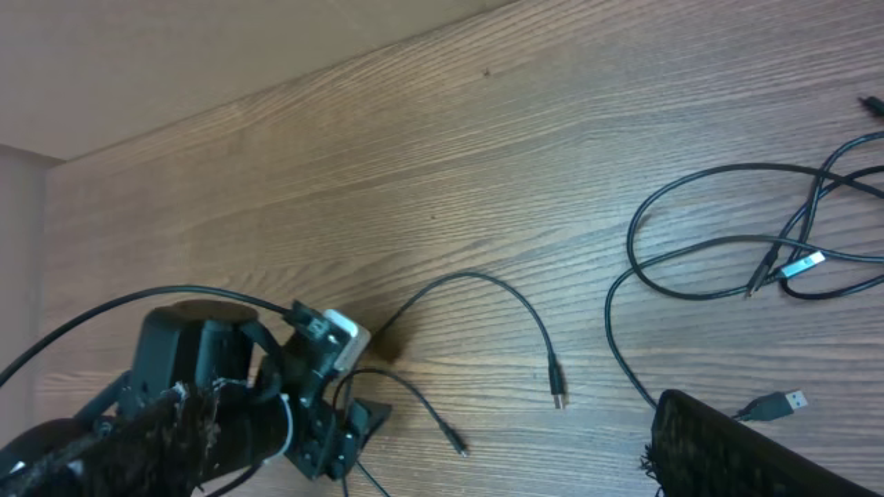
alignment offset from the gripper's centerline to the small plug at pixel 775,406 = right 0.268 m, then down 0.192 m
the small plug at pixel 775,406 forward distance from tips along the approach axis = 0.199 m
